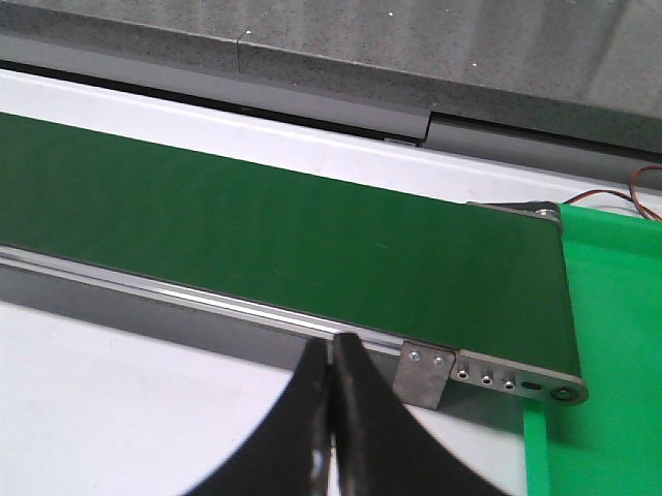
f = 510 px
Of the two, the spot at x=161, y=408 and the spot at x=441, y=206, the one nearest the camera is the spot at x=161, y=408.
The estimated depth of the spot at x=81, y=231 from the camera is 0.37 m.
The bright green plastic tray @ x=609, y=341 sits 0.42 m from the camera.
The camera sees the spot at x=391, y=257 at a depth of 0.37 m.
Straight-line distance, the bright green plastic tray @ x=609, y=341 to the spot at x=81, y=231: 0.42 m.
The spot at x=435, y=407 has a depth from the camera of 0.36 m.
